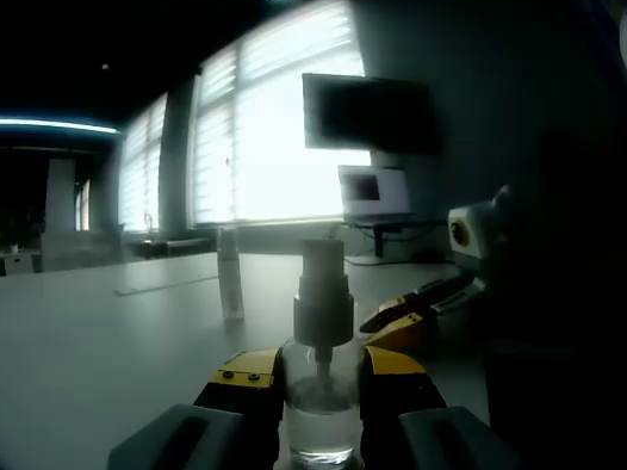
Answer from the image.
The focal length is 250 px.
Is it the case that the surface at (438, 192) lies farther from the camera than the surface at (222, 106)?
no

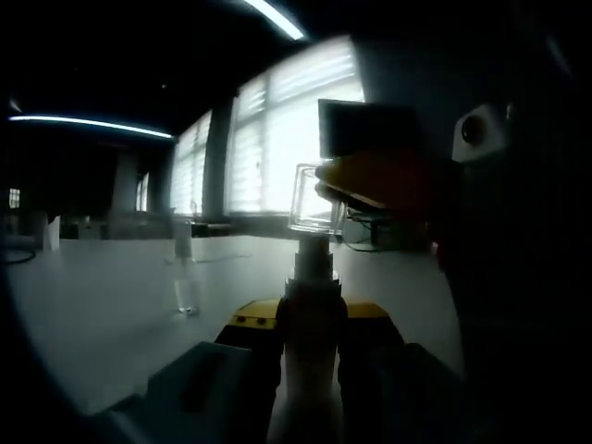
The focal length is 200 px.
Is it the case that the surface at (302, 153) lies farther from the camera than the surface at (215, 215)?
no

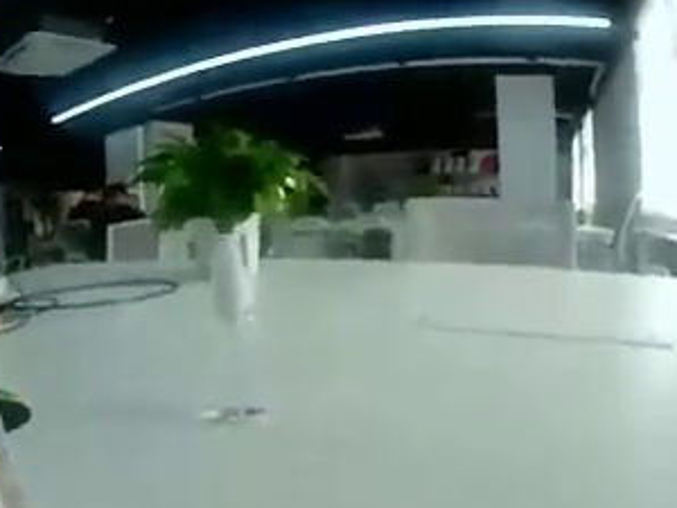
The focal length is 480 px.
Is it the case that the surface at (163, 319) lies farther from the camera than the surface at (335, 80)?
no

